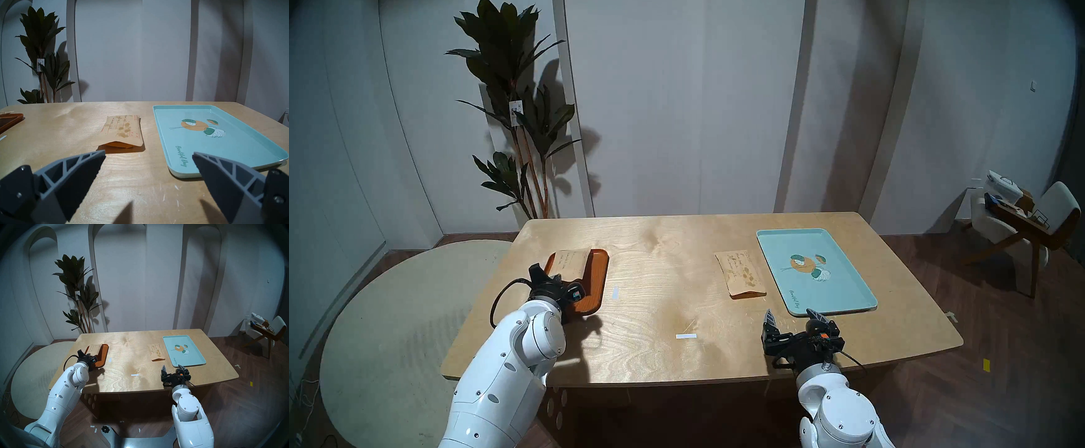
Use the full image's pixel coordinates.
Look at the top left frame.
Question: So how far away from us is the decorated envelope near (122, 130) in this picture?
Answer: Roughly 0.9 feet.

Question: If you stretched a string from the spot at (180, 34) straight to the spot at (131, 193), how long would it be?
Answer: About 5.0 feet, straight-line.

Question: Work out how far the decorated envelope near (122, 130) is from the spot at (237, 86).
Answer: Somewhere around 6.5 feet.

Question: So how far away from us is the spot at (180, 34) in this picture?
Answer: It's about 4.3 feet away.

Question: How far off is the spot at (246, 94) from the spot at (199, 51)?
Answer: 2.7 feet or so.

